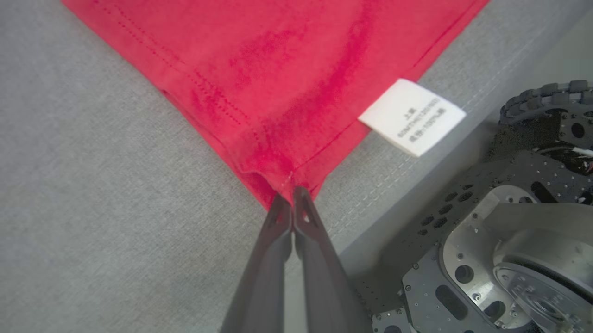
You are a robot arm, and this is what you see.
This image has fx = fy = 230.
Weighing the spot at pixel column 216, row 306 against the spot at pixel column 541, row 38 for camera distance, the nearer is the spot at pixel column 216, row 306.
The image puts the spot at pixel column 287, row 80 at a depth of 12.5 centimetres.
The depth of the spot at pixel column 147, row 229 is 11.6 centimetres.
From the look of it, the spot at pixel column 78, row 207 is 11.3 centimetres from the camera.
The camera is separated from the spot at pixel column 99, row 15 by 11.4 centimetres.
